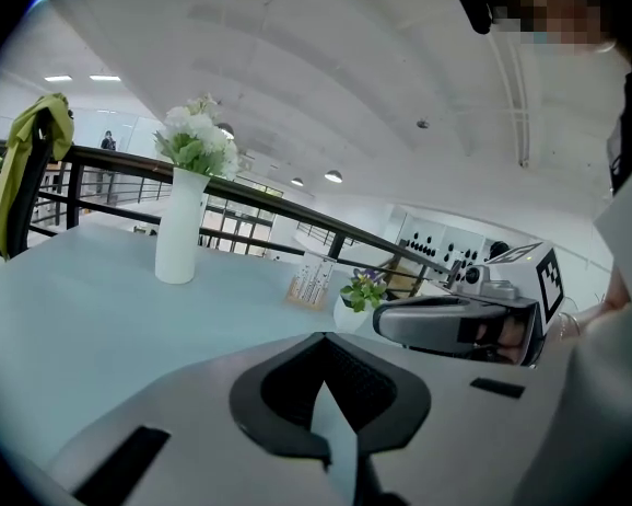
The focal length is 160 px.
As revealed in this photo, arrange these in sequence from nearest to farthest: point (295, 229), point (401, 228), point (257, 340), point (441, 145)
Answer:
point (257, 340)
point (441, 145)
point (401, 228)
point (295, 229)

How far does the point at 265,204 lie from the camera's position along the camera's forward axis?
0.706 m

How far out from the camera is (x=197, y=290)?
316 millimetres

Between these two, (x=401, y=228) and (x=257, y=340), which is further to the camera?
(x=401, y=228)

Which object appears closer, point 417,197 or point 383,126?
point 383,126

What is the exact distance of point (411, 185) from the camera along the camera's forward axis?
3.640 metres

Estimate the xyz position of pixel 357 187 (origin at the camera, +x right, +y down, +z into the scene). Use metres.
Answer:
(1.273, -2.036, 4.853)

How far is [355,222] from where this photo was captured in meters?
5.267

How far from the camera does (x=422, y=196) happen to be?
3475 millimetres

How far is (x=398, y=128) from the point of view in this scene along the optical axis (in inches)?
112.45

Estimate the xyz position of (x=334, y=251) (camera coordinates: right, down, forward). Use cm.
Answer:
(11.2, -1.0, 101.6)

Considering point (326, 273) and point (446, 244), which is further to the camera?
point (446, 244)

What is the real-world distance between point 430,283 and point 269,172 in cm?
626.1

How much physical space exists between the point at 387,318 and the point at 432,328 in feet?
0.114

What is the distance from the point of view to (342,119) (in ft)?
10.506

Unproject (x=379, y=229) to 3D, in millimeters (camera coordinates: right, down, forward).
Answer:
(1963, -723, 4836)

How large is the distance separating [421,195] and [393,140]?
150.4cm

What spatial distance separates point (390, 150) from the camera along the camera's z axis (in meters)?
3.639

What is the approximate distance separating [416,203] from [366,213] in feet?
5.359

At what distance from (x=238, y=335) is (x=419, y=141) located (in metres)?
4.499

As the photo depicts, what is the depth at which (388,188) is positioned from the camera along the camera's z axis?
4.135 metres

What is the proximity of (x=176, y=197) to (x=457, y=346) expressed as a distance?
0.447 metres

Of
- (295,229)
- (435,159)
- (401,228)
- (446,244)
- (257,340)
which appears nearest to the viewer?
(257,340)
